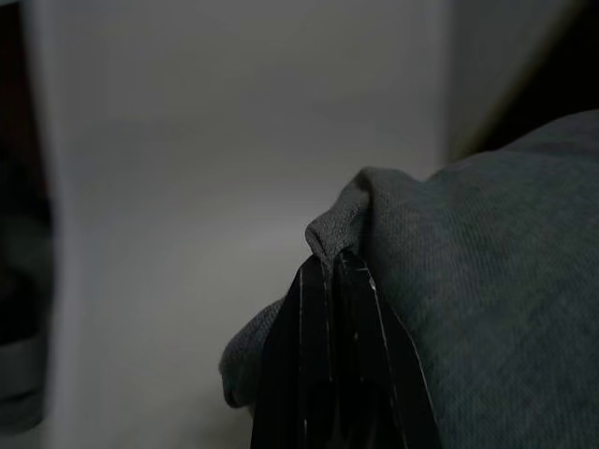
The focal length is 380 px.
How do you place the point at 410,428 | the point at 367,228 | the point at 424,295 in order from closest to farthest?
1. the point at 410,428
2. the point at 424,295
3. the point at 367,228

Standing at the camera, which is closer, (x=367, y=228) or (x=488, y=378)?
(x=488, y=378)

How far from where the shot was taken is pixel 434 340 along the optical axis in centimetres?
8.6

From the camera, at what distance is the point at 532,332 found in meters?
0.089

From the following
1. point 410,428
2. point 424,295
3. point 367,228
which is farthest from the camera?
point 367,228

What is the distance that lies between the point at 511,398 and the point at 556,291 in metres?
0.033

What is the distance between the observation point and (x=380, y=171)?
13.2 cm

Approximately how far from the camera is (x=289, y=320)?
0.081 m

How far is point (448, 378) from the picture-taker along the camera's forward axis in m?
0.081

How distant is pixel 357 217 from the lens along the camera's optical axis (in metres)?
0.116

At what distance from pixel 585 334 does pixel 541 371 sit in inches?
0.68

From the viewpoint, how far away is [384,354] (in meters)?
0.072

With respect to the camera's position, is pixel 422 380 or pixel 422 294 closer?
pixel 422 380

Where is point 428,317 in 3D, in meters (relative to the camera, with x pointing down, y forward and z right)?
(0.023, 0.090, 0.028)

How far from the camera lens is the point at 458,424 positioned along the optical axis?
76 millimetres

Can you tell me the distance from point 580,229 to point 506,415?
0.064m

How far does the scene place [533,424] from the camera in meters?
0.076

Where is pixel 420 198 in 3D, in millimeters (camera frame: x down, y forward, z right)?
(-8, 121, 36)

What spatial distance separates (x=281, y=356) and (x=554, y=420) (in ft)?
0.187

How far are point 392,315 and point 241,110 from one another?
13.58 inches

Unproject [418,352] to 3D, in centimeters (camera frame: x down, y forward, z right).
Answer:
(2.9, 8.5, 2.5)

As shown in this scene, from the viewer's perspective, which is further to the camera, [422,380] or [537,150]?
[537,150]
